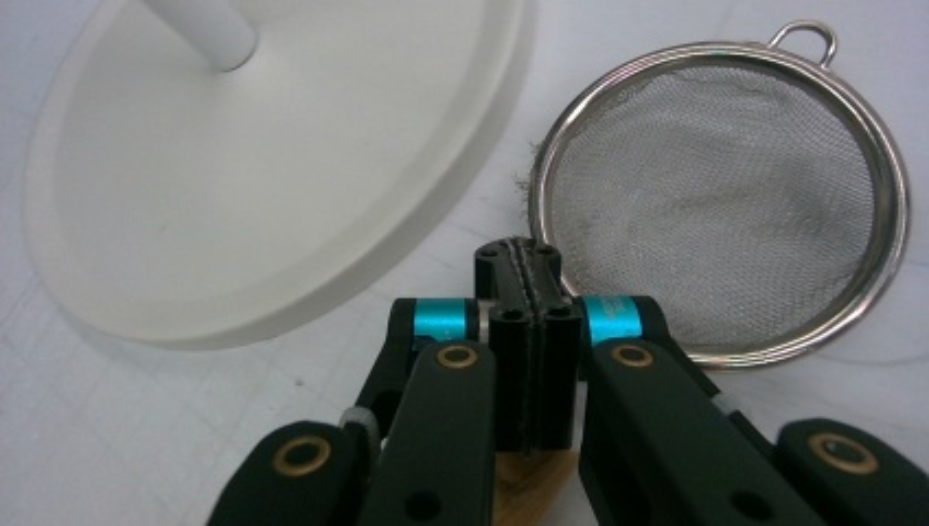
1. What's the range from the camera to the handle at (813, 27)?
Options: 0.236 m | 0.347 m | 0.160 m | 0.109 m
0.109 m
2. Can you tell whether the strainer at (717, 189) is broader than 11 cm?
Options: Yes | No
No
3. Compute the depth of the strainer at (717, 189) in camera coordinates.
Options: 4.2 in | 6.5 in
4.2 in
